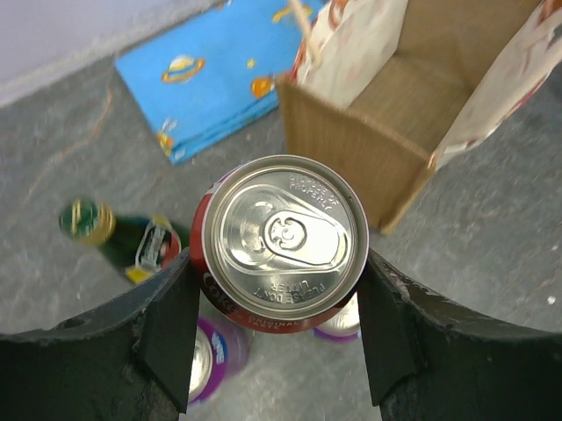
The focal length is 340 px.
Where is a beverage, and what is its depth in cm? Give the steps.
Location: (279, 231)
Edges: (191, 244), (368, 244)
Span in pixels = 368 - 191 = 177 px
True span ≈ 6.0 cm
Distance = focal length × true span / span in pixels = 340 × 6.0 / 177 = 11.5 cm
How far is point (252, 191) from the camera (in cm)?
11.7
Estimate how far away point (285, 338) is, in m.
0.342
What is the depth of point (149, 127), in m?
0.432
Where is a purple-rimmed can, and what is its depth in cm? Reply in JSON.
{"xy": [221, 344], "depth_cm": 25.1}
